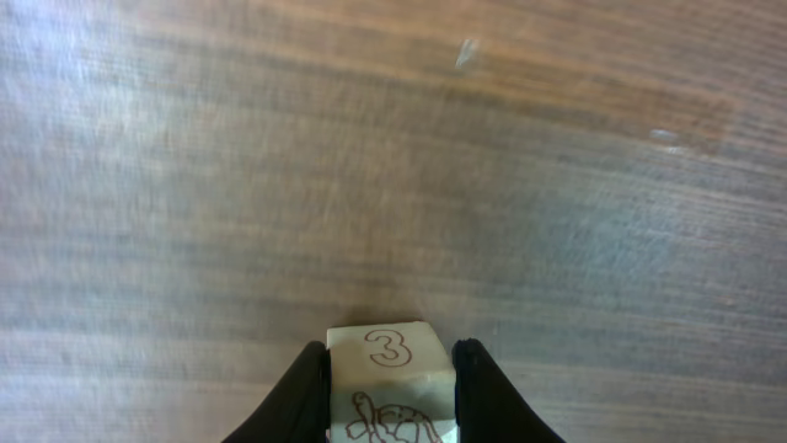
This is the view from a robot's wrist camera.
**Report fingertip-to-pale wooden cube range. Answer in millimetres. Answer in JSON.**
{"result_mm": 3}

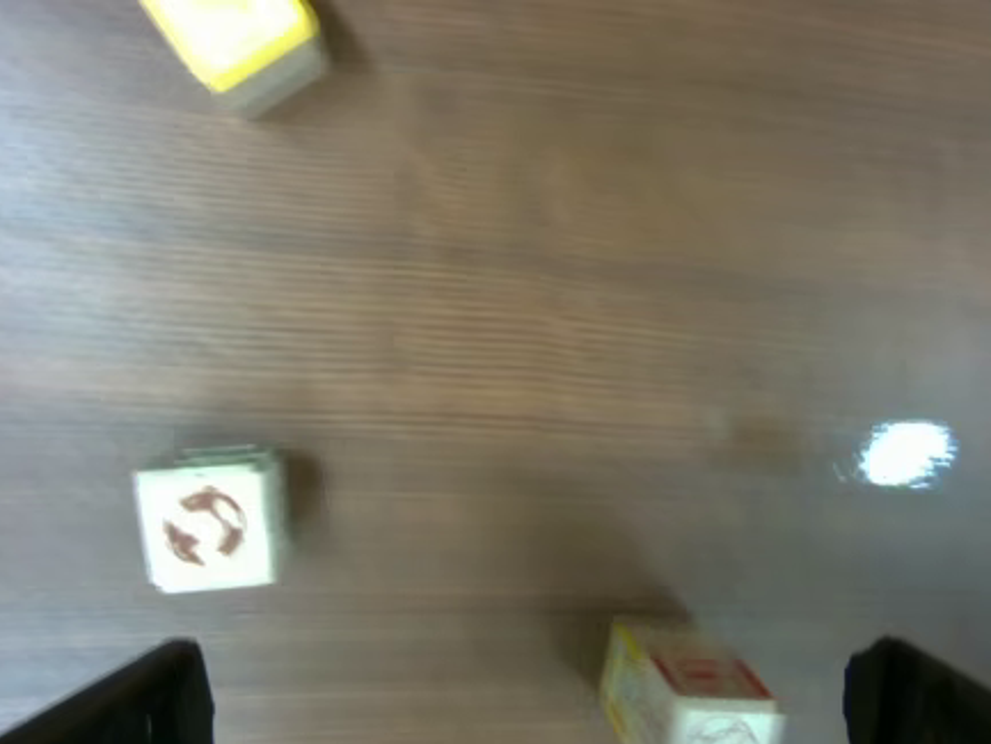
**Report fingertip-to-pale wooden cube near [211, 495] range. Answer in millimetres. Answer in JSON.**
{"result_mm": 122}

